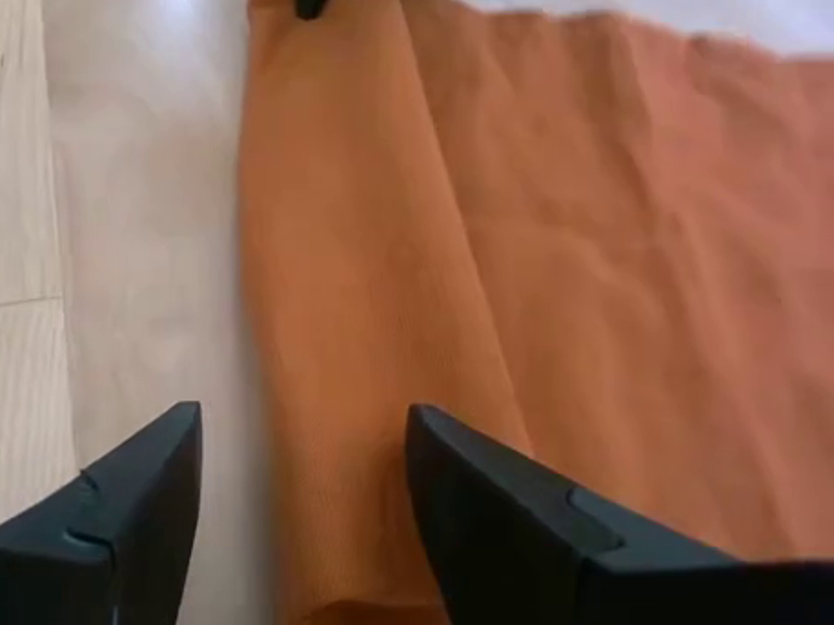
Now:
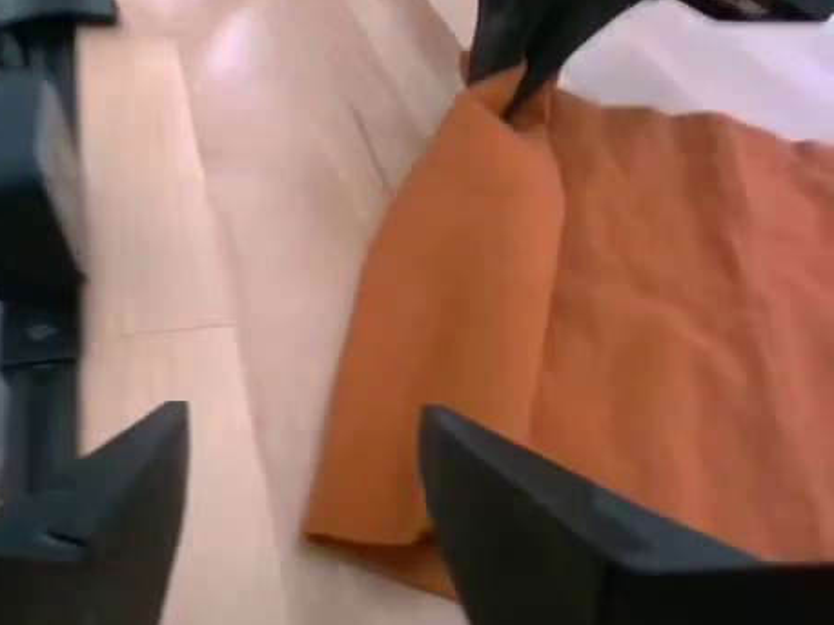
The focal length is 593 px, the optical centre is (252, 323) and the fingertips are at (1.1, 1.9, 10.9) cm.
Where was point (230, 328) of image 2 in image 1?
[55, 303]
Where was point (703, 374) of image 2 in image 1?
[616, 314]
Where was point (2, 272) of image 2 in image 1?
out of view
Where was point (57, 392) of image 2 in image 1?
out of view
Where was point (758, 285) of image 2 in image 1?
[668, 203]
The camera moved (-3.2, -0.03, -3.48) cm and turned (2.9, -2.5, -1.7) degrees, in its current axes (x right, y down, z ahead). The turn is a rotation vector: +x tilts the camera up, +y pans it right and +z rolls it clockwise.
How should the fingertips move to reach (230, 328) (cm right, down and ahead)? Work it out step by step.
In image 1: (55, 303)
Lens distortion: small
Without the rotation = (55, 303) rotated by (-2.9, 2.5, 1.7) degrees = (84, 328)
Disparity in x = 84 - 230 = -146 px
Pixels from centre = 84 - 252 = -168 px
Depth = (focal length * move right - pixels from centre * move ahead) / disparity = (593 * (-3.2) - (-168) * (-3.48)) / (-146) = (-1897.6 - 584.64) / (-146) = -2482.24 / (-146) = 17.0 cm
Right of the camera = (x - centre x) * depth / focal length = (230 - 252) * 17.0 / 593 = -0.6 cm
Down from the camera = (y - centre y) * depth / focal length = (328 - 323) * 17.0 / 593 = 0.1 cm
From the fingertips = (right, down, depth) - fingertips = (-0.6, 0.1, 17.0) - (1.1, 1.9, 10.9) = (-1.7, -1.8, 6.1) cm
Between the fingers? no
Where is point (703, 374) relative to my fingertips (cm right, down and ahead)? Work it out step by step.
In image 1: (616, 314)
Lens distortion: too large to triangulate
Estimated depth ≈ 17.9 cm
Right of the camera ≈ 13.8 cm
Down from the camera ≈ 1.6 cm
From the fingertips = (right, down, depth) - fingertips = (13.8, 1.6, 17.9) - (1.1, 1.9, 10.9) = (12.7, -0.3, 7.0) cm
Between the fingers? no
